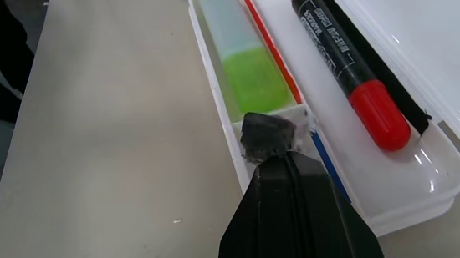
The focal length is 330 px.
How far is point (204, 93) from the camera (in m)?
0.177
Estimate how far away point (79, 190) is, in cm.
14.8
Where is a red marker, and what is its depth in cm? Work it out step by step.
Location: (384, 121)
Edges: (335, 77), (363, 60)
Apparent size = sqrt((363 - 335)^2 + (77 - 60)^2) = 33 px
Physical size ≈ 1.5 cm
Depth = focal length * physical size / apparent size = 330 * 1.5 / 33 = 15.0 cm
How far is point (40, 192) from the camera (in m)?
0.149
